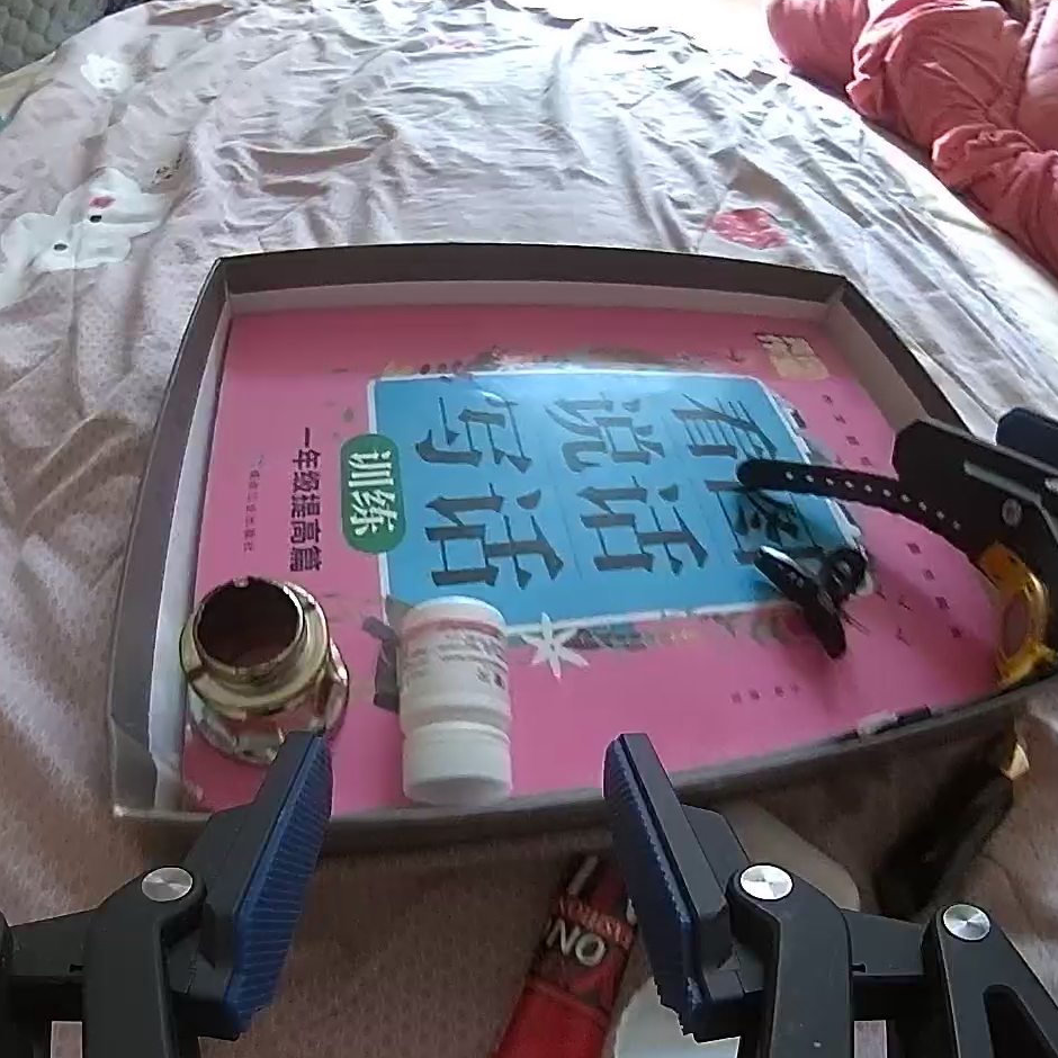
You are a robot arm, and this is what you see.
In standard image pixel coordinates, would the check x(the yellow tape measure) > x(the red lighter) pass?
Yes

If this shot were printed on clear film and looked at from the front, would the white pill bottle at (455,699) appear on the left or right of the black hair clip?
Left

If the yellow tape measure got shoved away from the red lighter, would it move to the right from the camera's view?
Yes

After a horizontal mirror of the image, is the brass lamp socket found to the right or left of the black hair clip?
Right

